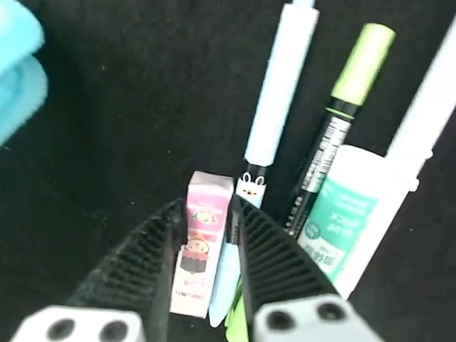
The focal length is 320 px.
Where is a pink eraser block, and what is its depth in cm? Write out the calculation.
Position in the image: (201, 242)
Edges: (186, 315), (213, 174)
Apparent size = √((213 - 186)² + (315 - 174)²) = 144 px
Actual size ≈ 6.5 cm
Depth = focal length · actual size / apparent size = 320 · 6.5 / 144 = 14.4 cm
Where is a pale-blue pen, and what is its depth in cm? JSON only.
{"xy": [279, 92], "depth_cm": 11.6}
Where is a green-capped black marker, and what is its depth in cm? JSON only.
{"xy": [342, 122], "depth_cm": 11.9}
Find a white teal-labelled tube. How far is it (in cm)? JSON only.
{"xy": [340, 214], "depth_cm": 12.0}
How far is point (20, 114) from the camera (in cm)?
11.1
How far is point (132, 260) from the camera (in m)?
0.099
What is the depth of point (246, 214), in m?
0.119
